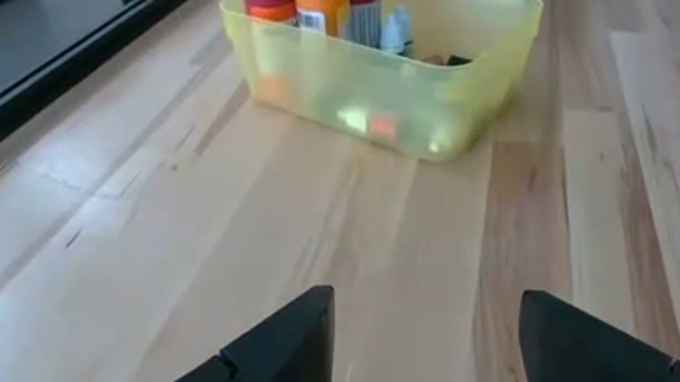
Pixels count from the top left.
**Question:** In this image, how far are the gripper's fingertips from the yellow tray at x=419, y=106? Give it in centimetres.
**Answer:** 22.2

